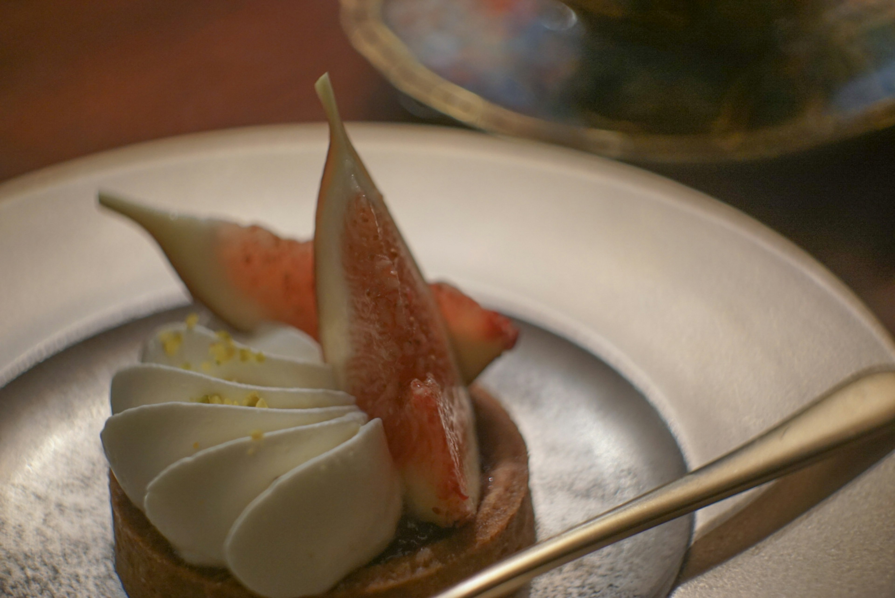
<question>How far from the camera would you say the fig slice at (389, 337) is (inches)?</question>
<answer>6.9 inches, roughly.</answer>
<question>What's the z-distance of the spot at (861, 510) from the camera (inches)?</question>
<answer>6.9 inches or so.</answer>
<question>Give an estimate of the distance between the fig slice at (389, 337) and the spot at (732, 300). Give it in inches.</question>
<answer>Around 2.9 inches, point to point.</answer>
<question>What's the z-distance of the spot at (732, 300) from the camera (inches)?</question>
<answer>8.7 inches.</answer>
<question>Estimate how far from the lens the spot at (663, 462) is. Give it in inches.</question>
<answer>Maybe 7.6 inches.</answer>
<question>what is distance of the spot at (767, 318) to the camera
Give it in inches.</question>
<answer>Depth: 8.5 inches.</answer>
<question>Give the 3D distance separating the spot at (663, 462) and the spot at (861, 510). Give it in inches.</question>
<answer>They're about 1.2 inches apart.</answer>
